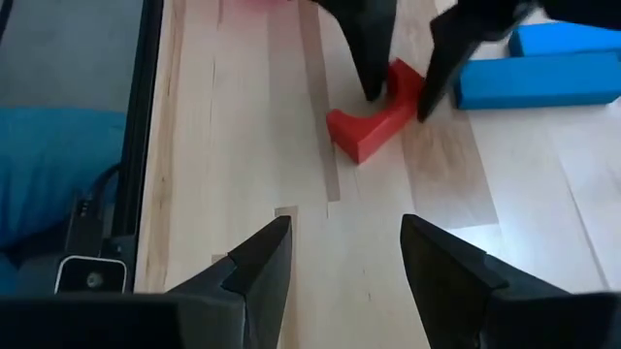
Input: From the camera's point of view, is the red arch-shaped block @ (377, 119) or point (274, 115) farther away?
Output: Point (274, 115).
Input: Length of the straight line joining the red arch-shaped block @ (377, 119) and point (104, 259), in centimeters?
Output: 18 centimeters.
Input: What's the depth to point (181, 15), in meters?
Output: 0.28 meters.
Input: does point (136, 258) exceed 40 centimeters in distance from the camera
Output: No.
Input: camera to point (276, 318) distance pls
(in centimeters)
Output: 8 centimeters.
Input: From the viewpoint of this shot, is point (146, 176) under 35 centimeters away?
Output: Yes.
